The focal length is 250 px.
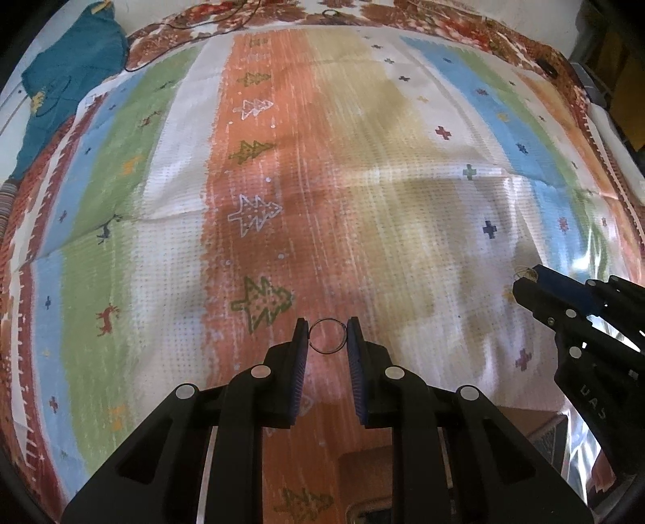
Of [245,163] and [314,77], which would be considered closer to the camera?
[245,163]

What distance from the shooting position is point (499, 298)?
0.533ft

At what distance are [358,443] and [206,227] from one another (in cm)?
18.8

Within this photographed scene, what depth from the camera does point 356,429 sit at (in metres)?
0.134

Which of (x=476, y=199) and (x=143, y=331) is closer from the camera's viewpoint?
(x=143, y=331)

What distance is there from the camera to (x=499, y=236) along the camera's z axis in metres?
0.178

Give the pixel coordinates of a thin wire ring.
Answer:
(327, 336)

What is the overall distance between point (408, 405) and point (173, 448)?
0.063 m

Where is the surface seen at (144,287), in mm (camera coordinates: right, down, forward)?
(-138, 17, 150)

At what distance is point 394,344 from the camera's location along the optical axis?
0.153 meters

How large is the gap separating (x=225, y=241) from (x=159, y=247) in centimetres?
5.8

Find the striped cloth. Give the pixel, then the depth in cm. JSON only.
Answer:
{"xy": [363, 181], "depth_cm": 18.8}

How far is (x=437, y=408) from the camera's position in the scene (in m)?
0.062

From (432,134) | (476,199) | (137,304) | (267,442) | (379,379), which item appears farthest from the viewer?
(432,134)

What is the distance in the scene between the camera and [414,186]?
188mm

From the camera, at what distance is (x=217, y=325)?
0.486 feet

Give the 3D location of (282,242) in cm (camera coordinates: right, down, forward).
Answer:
(-3.1, -1.6, 17.2)

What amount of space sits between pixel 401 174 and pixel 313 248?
0.320 ft

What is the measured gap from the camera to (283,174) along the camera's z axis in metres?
0.189
